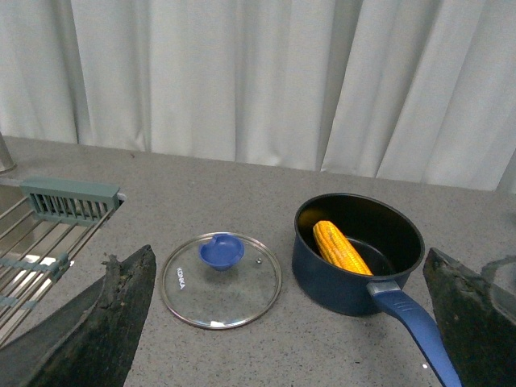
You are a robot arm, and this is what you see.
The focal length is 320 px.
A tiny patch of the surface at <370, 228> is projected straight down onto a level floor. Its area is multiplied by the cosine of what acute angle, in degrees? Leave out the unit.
89
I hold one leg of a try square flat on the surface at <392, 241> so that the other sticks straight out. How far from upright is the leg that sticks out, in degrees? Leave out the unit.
90
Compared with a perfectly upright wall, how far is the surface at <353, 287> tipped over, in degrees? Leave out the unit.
7
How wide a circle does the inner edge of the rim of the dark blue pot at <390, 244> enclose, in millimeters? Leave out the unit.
159
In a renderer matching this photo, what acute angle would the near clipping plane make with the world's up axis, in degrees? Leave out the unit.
33
